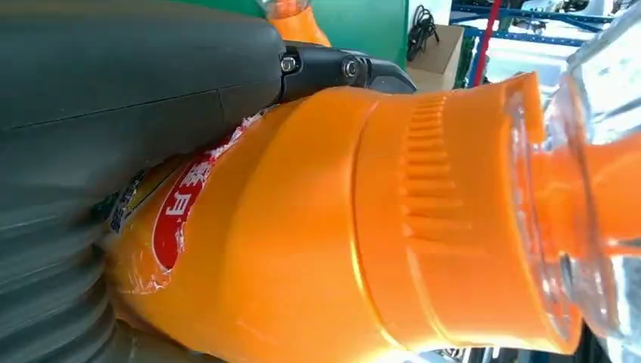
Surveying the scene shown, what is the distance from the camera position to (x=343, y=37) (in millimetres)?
506

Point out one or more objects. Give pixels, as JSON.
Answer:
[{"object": "bottle", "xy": [340, 228]}]
